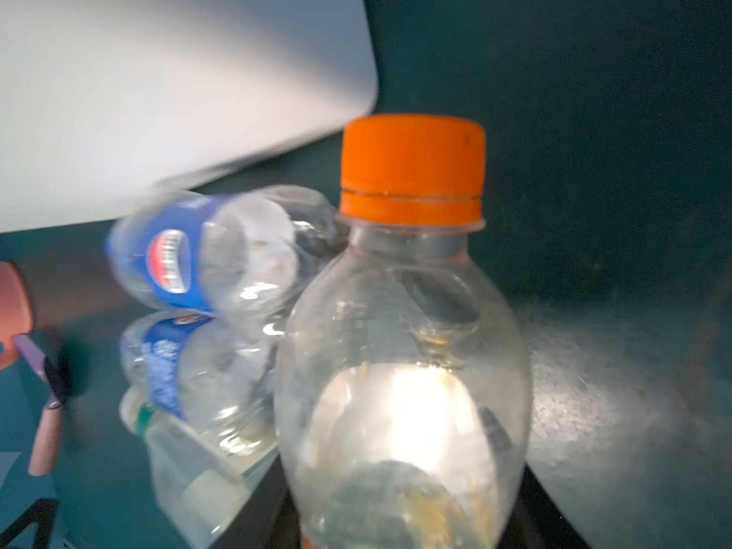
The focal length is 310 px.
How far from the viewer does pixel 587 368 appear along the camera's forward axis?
11.7cm

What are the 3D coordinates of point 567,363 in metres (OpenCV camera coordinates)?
(0.081, 0.033, 0.120)

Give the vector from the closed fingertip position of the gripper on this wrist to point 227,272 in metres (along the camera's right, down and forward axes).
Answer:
(-0.056, -0.046, 0.021)

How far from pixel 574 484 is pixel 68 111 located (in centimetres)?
20.8

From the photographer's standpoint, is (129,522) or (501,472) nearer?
(501,472)

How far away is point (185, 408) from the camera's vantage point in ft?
0.516

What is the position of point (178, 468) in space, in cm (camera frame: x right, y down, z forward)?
(-10.0, 9.7, 17.8)

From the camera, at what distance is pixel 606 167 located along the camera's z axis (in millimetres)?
99

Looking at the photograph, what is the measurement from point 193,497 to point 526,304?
187 mm

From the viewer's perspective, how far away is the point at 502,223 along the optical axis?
12.0 cm

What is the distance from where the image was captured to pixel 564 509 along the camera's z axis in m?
0.134

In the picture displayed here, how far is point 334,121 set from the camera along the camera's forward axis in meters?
0.130

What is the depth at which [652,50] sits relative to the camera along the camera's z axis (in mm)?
87

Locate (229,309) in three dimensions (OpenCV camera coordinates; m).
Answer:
(-0.053, 0.012, 0.125)

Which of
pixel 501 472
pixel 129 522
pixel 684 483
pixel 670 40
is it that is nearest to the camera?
pixel 501 472

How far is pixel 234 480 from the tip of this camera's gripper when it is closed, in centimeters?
9.9

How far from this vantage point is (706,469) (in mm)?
105

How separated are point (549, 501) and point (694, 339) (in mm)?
86

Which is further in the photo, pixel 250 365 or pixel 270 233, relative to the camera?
pixel 250 365

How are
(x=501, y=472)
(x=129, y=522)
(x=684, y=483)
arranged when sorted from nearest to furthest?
(x=501, y=472), (x=684, y=483), (x=129, y=522)

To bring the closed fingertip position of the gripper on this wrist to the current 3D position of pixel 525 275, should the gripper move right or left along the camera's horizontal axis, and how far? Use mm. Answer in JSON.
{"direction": "right", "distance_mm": 60}

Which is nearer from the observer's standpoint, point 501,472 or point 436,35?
point 501,472

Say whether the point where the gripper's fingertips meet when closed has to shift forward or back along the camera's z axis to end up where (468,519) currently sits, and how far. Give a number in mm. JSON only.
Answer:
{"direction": "back", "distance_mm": 40}

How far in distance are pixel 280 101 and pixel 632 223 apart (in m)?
0.126

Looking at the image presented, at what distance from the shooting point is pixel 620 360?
11.1 centimetres

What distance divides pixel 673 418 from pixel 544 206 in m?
0.084
